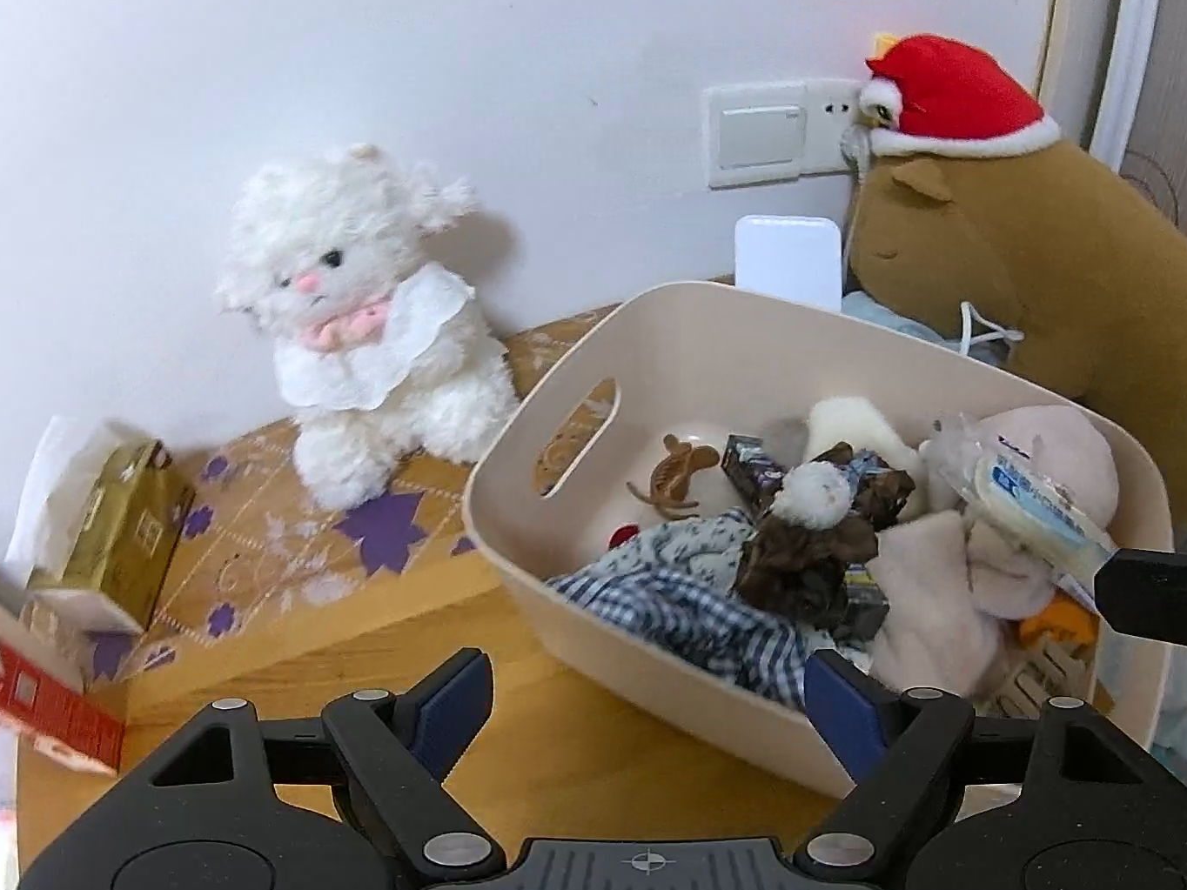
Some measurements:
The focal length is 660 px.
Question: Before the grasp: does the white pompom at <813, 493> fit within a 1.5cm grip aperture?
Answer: No.

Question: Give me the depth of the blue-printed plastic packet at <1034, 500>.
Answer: 23.7cm.

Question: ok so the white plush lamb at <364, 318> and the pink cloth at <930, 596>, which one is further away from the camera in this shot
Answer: The white plush lamb.

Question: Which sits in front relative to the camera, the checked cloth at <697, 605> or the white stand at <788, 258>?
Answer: The checked cloth.

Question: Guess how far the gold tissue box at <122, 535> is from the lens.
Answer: 34.0cm.

